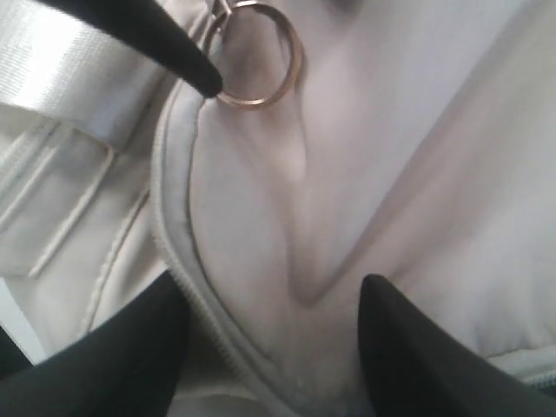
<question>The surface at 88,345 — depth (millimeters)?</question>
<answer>around 77mm</answer>
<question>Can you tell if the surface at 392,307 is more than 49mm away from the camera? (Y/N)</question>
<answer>Y</answer>
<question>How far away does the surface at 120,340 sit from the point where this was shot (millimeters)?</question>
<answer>around 79mm</answer>
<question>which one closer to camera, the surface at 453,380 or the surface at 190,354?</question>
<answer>the surface at 453,380</answer>
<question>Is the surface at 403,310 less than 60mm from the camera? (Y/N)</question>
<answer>N</answer>
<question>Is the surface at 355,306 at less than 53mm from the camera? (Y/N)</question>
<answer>N</answer>
